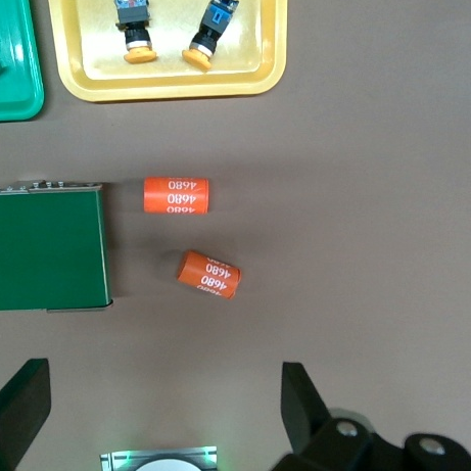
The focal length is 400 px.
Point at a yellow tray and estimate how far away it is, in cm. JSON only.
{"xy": [248, 61], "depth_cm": 48.6}
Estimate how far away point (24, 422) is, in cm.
12.7
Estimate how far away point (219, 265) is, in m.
0.539
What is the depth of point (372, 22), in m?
0.478
